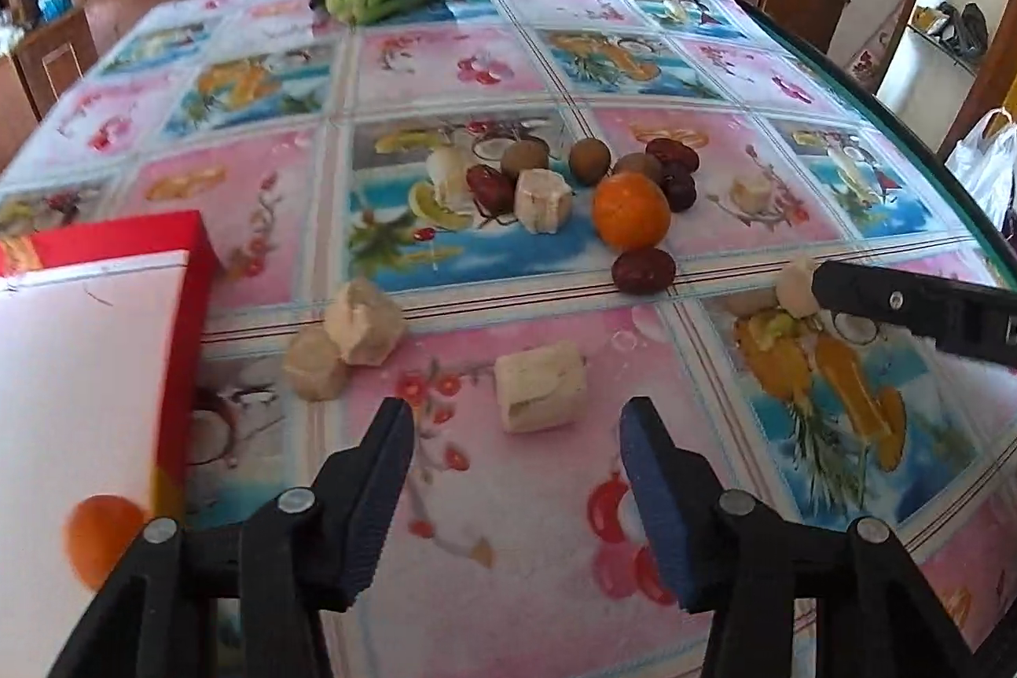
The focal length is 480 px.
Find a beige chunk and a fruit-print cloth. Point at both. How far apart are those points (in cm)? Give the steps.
Beige chunk: at (543, 389), depth ≈ 14.0 cm
Fruit-print cloth: at (517, 641), depth ≈ 10.6 cm
Offset across the image ≈ 6.7 cm
Depth offset = 14.0 − 10.6 = 3.4 cm
Total distance = √(offset across the image² + depth offset²) = √(6.7² + 3.4²) = 7.5 cm
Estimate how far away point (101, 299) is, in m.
0.15
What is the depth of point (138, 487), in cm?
11.3
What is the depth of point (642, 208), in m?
0.18
